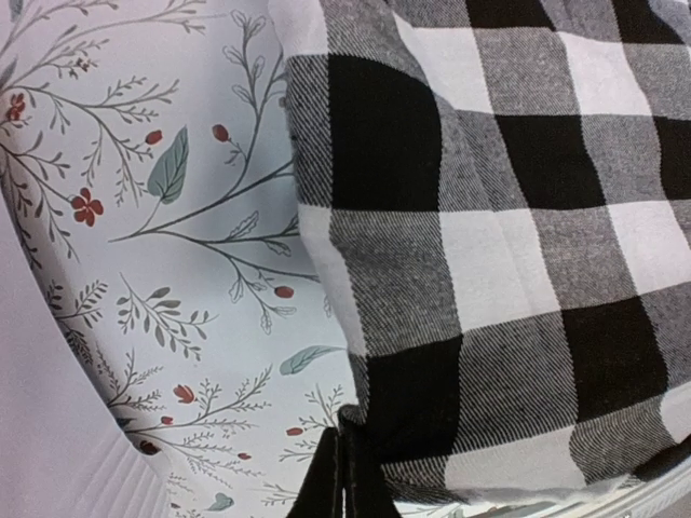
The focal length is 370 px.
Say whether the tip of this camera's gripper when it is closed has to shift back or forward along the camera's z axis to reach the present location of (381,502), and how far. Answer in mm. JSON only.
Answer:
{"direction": "back", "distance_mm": 35}

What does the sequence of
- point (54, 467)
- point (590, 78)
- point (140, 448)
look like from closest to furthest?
point (54, 467), point (590, 78), point (140, 448)

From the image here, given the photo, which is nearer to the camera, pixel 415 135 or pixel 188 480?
pixel 415 135

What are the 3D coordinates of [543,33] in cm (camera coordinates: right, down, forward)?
(8.5, -9.2, 12.0)

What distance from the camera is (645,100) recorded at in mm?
123

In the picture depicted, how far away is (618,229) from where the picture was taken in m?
0.132

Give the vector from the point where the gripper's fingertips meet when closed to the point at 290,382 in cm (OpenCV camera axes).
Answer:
(-2.5, 0.9, 7.3)

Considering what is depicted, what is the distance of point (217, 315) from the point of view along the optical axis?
0.158 meters

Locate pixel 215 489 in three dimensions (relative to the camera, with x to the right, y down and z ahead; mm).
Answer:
(-79, 146, 187)

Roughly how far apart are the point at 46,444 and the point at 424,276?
0.162 meters

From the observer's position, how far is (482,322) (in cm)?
12.8

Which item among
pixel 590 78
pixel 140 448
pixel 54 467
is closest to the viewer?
pixel 54 467

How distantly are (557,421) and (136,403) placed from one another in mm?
203

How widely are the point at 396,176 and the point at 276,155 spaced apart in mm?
52

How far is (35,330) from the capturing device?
0.121 meters

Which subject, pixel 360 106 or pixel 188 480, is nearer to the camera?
pixel 360 106

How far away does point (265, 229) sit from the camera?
0.148 meters

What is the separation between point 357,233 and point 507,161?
0.224 ft

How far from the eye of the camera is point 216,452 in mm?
179

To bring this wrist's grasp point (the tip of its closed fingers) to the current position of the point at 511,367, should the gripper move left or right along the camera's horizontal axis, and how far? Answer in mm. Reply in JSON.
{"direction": "right", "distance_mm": 62}

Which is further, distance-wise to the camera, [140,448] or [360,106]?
[140,448]

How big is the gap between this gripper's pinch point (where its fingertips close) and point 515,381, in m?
0.068

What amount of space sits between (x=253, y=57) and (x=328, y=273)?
92 mm

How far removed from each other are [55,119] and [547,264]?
9.17 inches

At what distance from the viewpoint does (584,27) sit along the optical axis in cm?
11.8

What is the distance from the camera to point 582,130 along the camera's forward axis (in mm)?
128

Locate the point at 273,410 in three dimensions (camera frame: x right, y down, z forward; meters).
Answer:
(-0.034, 0.078, 0.171)
